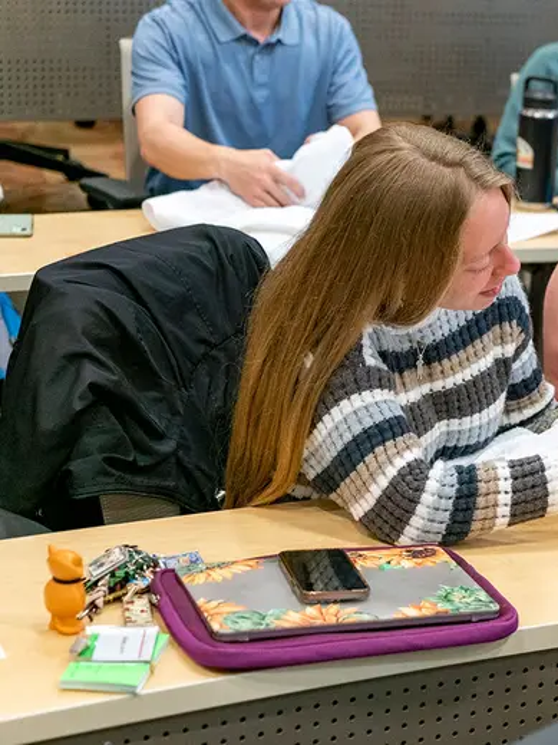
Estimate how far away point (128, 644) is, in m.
2.687
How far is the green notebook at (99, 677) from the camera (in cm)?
264.2
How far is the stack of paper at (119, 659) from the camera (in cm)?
267.0
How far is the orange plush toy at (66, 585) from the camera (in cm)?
269.5
